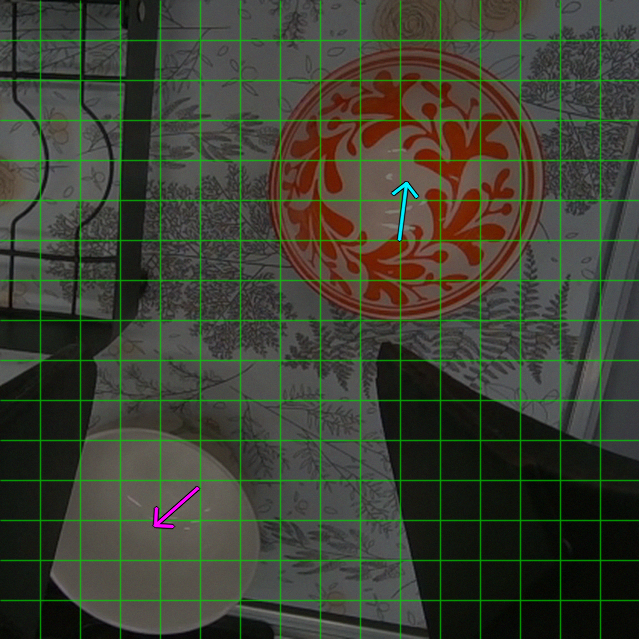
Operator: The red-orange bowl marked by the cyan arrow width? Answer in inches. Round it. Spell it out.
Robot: Five inches.
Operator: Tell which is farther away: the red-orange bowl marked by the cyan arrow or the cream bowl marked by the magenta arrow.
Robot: The cream bowl.
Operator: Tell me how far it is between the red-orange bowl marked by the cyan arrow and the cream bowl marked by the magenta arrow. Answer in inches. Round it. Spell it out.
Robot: Ten inches.
